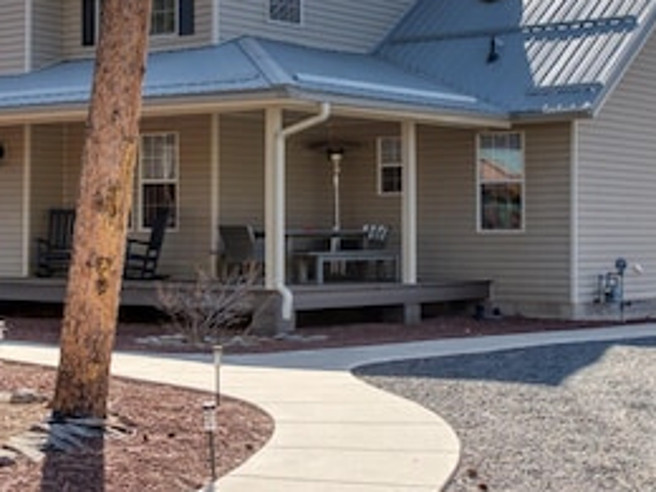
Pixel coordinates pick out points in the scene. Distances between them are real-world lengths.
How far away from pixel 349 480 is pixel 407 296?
34.1 feet

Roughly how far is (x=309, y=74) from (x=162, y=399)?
7428mm

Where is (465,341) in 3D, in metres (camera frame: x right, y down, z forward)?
(1.48, 1.03, 15.89)

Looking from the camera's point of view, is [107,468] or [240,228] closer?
[107,468]

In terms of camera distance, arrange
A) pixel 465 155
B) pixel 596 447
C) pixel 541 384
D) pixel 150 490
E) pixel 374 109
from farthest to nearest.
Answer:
pixel 465 155
pixel 374 109
pixel 541 384
pixel 596 447
pixel 150 490

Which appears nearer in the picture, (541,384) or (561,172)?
(541,384)

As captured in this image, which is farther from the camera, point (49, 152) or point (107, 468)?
point (49, 152)

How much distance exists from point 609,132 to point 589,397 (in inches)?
345

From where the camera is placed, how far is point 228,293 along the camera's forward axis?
16286 mm

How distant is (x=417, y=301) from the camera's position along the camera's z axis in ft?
60.1

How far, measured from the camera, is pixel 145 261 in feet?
59.4

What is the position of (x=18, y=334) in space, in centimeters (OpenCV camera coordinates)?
(-348, 100, 1624)

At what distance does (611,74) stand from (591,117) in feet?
1.99

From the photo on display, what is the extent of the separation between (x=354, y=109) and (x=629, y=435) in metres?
7.54

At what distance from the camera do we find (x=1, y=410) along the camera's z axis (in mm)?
9508

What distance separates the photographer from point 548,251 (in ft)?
62.8

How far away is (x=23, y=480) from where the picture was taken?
7.39 meters

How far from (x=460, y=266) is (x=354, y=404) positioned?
949 centimetres

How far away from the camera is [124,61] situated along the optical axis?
9023mm

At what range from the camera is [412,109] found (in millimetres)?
17113

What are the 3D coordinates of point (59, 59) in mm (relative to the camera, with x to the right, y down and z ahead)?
(-3779, -2622, 20086)

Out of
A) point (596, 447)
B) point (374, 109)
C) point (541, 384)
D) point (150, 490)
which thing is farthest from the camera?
point (374, 109)

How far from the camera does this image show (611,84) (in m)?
18.3
